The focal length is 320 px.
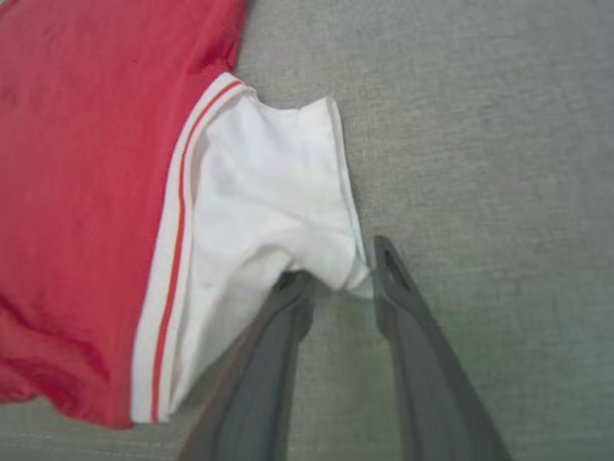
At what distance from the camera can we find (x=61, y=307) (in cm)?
16.8

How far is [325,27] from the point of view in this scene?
6.47 inches

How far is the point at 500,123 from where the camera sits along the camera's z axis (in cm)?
12.7

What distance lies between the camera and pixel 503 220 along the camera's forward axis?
0.393 feet

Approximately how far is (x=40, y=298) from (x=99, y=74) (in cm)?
13.5

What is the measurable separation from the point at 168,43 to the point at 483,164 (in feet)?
0.623

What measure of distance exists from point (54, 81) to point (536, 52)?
28.0cm

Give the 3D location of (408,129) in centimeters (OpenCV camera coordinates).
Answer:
(4.7, -4.7, 14.0)

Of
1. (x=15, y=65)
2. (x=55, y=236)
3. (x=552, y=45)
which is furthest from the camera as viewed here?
(x=15, y=65)

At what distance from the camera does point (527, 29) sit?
13.0cm

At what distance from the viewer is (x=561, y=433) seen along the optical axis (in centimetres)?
10.1

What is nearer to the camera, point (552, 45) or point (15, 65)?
point (552, 45)

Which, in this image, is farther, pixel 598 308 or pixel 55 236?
pixel 55 236

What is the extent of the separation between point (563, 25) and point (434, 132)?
0.260ft

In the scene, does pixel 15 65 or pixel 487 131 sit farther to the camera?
pixel 15 65

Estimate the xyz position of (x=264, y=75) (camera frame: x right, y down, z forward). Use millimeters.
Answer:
(-23, -84, 171)

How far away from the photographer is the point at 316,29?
166mm

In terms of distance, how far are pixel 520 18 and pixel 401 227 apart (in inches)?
4.54

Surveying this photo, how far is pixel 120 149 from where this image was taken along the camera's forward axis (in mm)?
180

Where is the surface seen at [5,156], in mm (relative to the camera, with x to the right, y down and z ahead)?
(-189, -46, 206)

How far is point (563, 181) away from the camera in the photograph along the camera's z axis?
115 millimetres

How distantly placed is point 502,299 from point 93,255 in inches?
7.59

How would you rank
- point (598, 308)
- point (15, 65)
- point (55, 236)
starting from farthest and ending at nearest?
point (15, 65) → point (55, 236) → point (598, 308)
